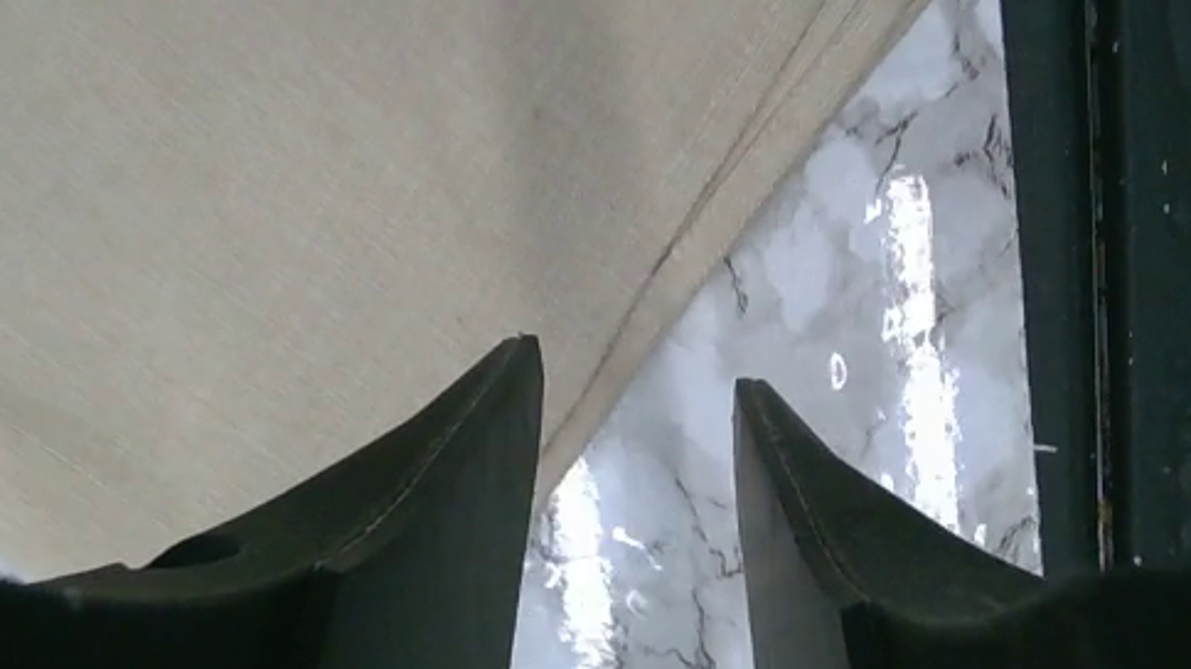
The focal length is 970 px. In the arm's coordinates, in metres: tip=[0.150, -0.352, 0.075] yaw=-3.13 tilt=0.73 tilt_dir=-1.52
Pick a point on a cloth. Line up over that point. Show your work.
Cloth: pixel (345, 33)
Going straight down, the gripper lands at: (645, 326)
Offset right in the picture ≈ -0.062 m
Offset up in the picture ≈ 0.062 m
Picture right, in the arm's axes = (cos(yaw), sin(yaw)) = (cos(-3.13), sin(-3.13)) = (-1.000, -0.012)
Picture up, in the arm's axes = (-sin(yaw), cos(yaw)) = (0.012, -1.000)
Move = offset right * picture right + offset up * picture up = -0.062 * (-1.000, -0.012) + 0.062 * (0.012, -1.000) = (0.063, -0.061) m
Goal = tip + move = (0.150, -0.352) + (0.063, -0.061) = (0.213, -0.413) m
Distance to move = sqrt(0.063^2 + (-0.061)^2) = 0.088 m
Lined up already (within 0.02 m)? 0.088 >= 0.02, so no
